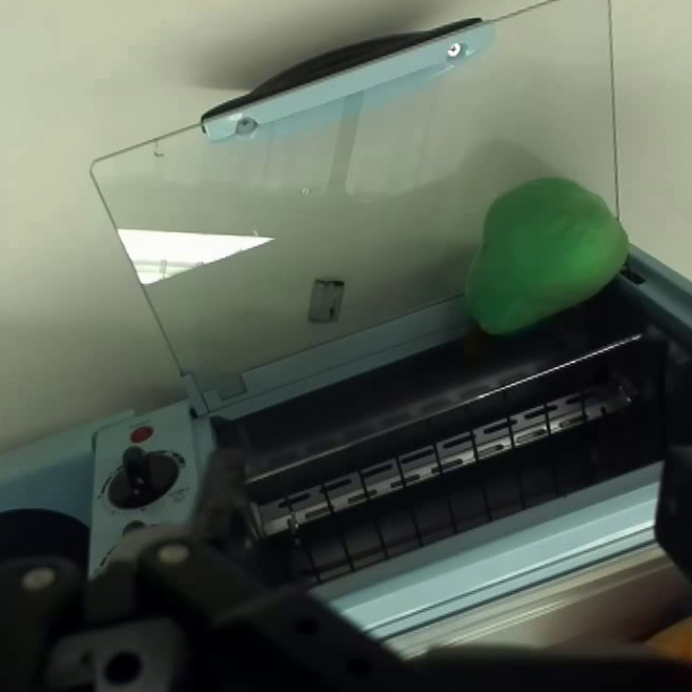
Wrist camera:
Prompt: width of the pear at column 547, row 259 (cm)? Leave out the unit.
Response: 7

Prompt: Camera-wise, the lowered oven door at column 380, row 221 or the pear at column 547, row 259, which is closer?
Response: pear

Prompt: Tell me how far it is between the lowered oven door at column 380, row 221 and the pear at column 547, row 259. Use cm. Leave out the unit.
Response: 11

